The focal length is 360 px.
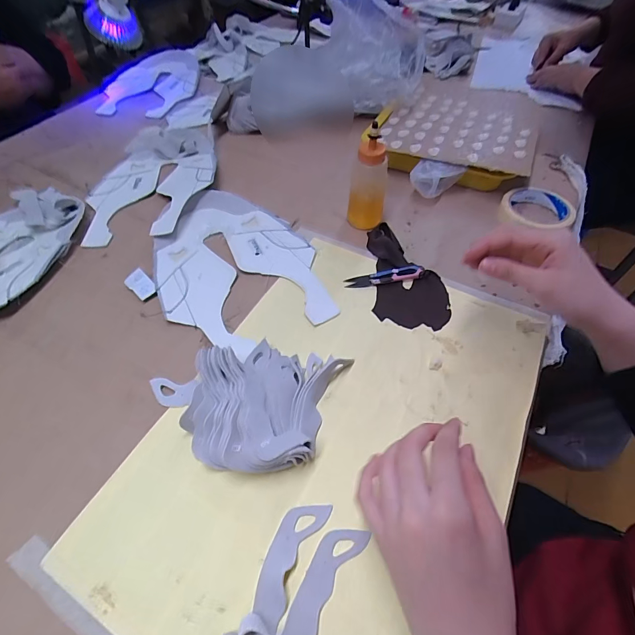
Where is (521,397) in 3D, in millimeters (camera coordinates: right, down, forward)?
(206, 81, 367)

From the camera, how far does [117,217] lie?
1.765ft

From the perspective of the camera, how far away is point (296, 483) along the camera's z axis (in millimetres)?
320

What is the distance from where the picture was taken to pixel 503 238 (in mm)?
330

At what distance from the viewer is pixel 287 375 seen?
1.184ft

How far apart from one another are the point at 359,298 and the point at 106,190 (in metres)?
0.445

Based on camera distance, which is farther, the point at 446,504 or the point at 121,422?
the point at 121,422

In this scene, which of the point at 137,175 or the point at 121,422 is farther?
the point at 137,175

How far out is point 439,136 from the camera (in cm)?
58.2

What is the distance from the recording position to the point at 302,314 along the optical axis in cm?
42.9

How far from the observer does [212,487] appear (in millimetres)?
322

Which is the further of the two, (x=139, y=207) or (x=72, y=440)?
(x=139, y=207)

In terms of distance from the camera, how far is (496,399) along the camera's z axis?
0.367 meters

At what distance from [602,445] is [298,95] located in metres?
0.902

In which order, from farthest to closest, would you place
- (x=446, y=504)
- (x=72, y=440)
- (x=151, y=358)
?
(x=151, y=358)
(x=72, y=440)
(x=446, y=504)

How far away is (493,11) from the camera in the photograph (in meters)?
1.209

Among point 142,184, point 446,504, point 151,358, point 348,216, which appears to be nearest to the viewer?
point 446,504

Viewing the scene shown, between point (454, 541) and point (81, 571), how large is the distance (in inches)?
11.15

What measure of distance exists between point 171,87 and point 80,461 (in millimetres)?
813

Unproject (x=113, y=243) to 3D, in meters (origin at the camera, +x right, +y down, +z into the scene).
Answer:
(-0.284, -0.103, 0.507)

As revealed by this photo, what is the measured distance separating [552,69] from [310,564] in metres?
1.147

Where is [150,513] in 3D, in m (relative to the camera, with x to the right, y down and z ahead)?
(-0.143, 0.168, 0.312)

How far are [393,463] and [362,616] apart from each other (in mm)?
125
